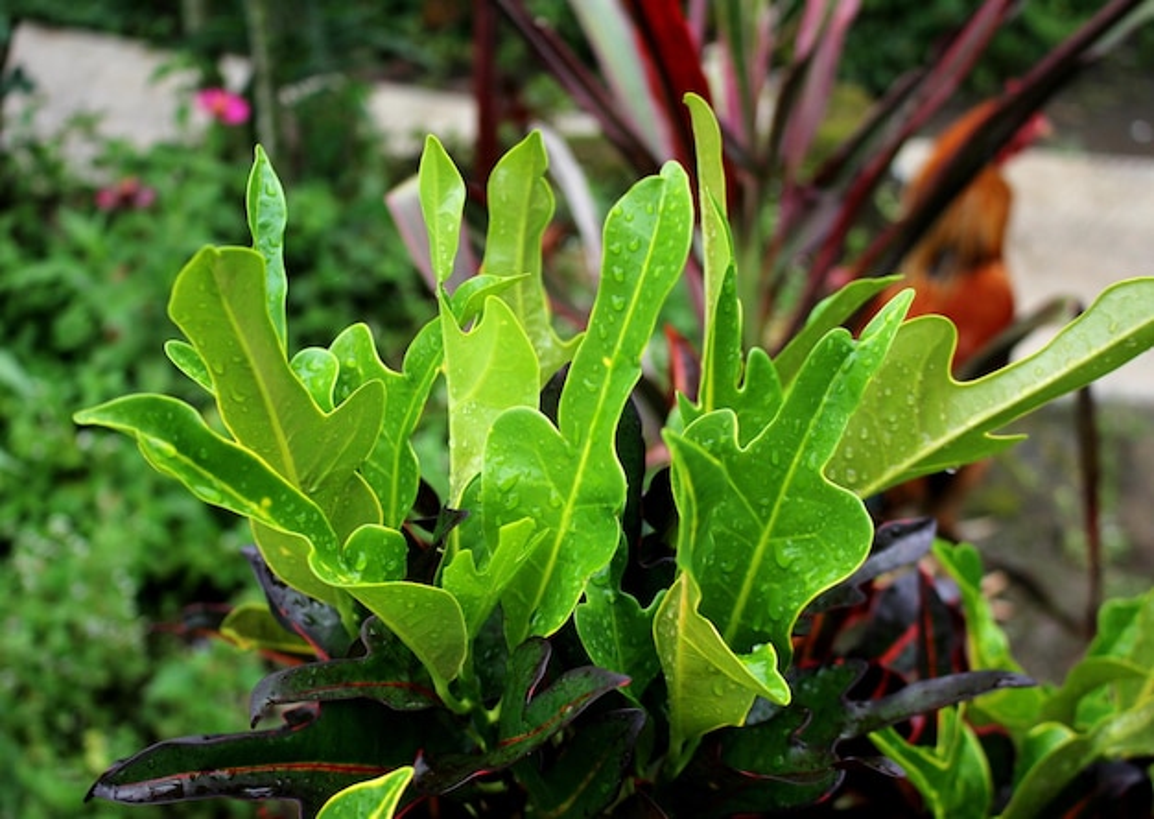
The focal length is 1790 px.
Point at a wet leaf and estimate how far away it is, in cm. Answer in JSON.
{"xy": [585, 419], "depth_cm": 52.5}
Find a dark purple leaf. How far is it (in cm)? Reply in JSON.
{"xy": [353, 677], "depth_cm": 54.8}
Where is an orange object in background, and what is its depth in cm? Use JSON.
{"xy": [959, 286], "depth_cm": 183.9}
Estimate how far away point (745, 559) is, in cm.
53.4
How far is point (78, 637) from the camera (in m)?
1.781
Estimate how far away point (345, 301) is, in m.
2.642
